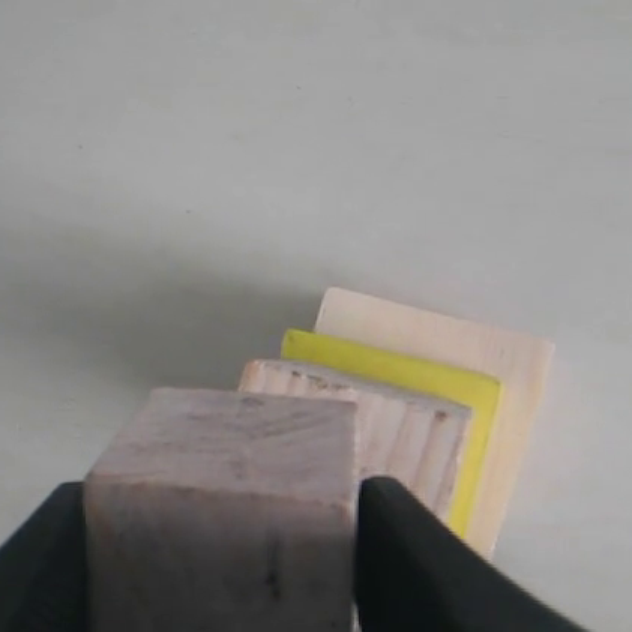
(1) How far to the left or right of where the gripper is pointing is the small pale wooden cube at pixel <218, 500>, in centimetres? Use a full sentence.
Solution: Laterally, the small pale wooden cube at pixel <218, 500> lies away from the gripper tips by 0.2 centimeters left.
